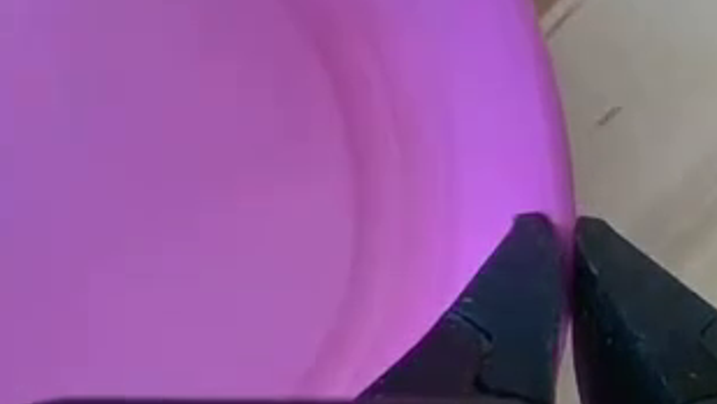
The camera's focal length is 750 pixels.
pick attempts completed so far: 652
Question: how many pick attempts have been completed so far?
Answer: 652 pick attempts have been completed so far.

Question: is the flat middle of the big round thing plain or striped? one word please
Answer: plain

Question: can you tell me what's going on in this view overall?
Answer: a gripper with two dark fingers is at the rim of a round, pinkish-purple dish that fills most of the view. a pale surface with a small dark mark shows on the right. the picture is close up and a bit blurry.

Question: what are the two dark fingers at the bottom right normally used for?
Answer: they're used for gripping and holding things.

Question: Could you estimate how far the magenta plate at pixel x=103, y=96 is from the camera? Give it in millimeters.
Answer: 139 mm or so.

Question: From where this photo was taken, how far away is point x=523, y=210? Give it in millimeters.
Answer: The depth is 110 mm.

